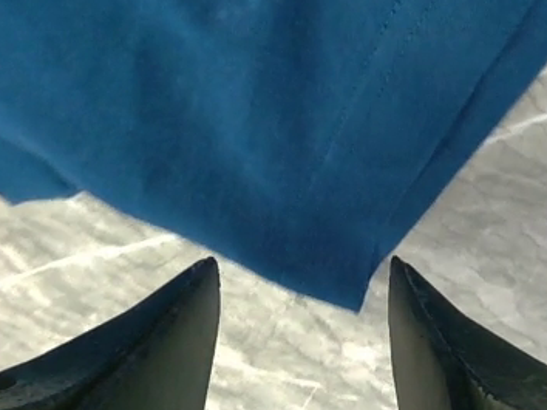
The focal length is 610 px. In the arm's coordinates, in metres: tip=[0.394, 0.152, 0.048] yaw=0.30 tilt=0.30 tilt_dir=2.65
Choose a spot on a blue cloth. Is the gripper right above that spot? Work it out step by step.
Blue cloth: at (254, 37)
Where the gripper would land: (327, 200)
Gap right in the picture ≈ -0.018 m
Gap up in the picture ≈ 0.045 m
Picture right, in the arm's axes = (cos(yaw), sin(yaw)) = (cos(0.30), sin(0.30)) = (0.955, 0.296)
Picture up, in the arm's axes = (-sin(yaw), cos(yaw)) = (-0.296, 0.955)
Move = gap right · picture right + gap up · picture up = -0.018 · (0.955, 0.296) + 0.045 · (-0.296, 0.955) = (-0.031, 0.038) m
Target = tip + move = (0.394, 0.152) + (-0.031, 0.038) = (0.363, 0.190) m
Distance to move = √((-0.031)² + 0.038²) = 0.049 m
Lined up (within 0.02 m)? 0.049 ≥ 0.02, so no
